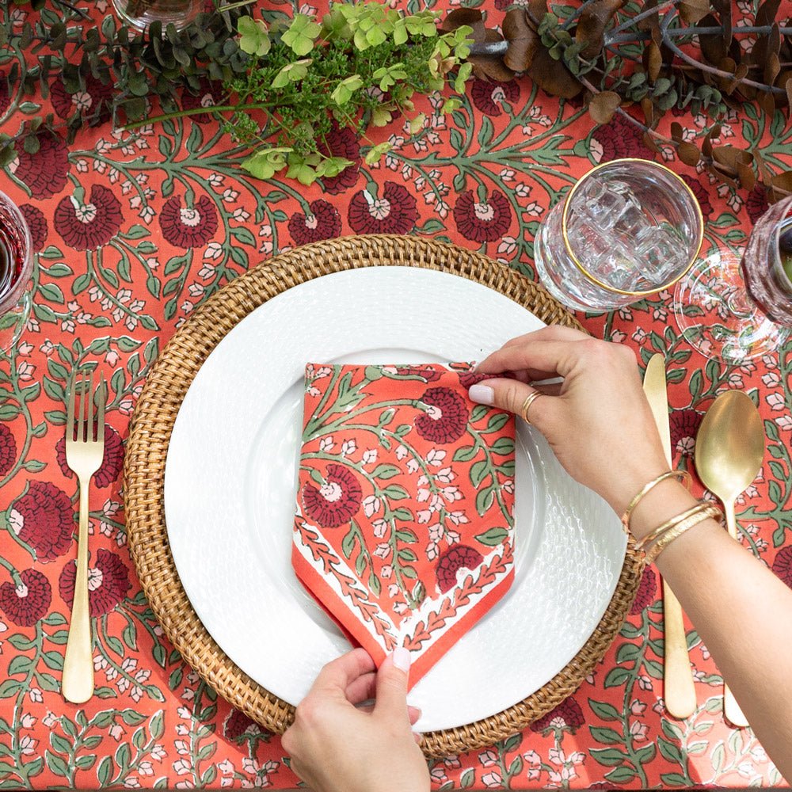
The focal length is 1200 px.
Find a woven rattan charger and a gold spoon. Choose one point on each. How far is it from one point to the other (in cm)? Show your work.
Woven rattan charger: pixel (156, 449), depth ≈ 73.2 cm
Gold spoon: pixel (729, 471), depth ≈ 77.4 cm
Difference in the image plane ≈ 36.2 cm
Depth difference = 77.4 - 73.2 = 4.2 cm
Distance = √(difference in the image plane² + depth difference²) = √(36.2² + 4.2²) = 36.4 cm
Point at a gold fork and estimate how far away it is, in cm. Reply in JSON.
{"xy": [84, 469], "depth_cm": 75.2}
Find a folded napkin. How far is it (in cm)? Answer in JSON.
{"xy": [403, 506], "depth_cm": 72.9}
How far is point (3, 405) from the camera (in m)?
0.76
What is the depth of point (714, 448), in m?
0.78
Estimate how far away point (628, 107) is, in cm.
80.6
